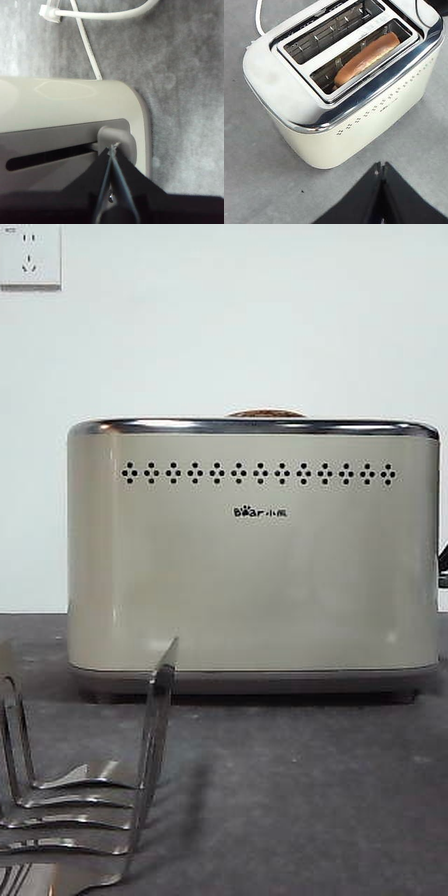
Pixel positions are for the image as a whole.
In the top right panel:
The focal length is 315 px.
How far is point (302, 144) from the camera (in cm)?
40.1
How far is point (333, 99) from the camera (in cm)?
35.3
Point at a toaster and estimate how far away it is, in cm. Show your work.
Pixel: (356, 116)
Opposite edges: (272, 118), (435, 10)
Apparent size = sqrt((435 - 272)**2 + (118 - 10)**2) = 196 px
Real size ~ 24.6 cm
Distance = focal length * real size / apparent size = 315 * 24.6 / 196 = 39.5 cm
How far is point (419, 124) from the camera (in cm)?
54.7
